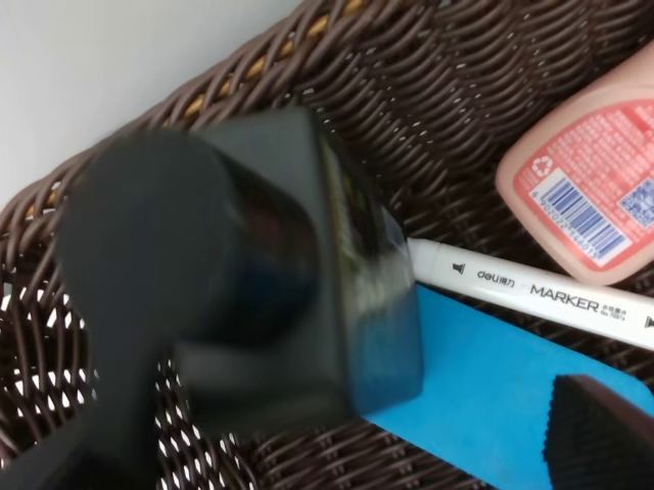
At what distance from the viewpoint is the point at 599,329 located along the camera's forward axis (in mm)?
200

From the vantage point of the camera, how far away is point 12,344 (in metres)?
0.197

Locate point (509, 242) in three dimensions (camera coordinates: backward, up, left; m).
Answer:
(-0.227, 0.003, -0.065)

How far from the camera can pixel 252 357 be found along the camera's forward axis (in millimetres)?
113

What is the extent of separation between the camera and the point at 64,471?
88 mm

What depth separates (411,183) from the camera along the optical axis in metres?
0.229

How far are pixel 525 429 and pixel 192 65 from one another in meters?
0.172

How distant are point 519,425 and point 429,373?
0.032 m

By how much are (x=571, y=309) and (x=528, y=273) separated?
0.70 inches

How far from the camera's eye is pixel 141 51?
221mm

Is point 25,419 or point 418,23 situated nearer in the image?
point 418,23

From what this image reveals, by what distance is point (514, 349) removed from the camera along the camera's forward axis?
204 mm

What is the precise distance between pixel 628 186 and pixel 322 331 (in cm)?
11.6

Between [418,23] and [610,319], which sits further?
[610,319]

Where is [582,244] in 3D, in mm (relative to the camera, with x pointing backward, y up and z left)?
(-191, 2, -77)

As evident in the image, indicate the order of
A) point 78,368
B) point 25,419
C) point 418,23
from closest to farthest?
1. point 418,23
2. point 25,419
3. point 78,368

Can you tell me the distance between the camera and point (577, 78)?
0.213 metres
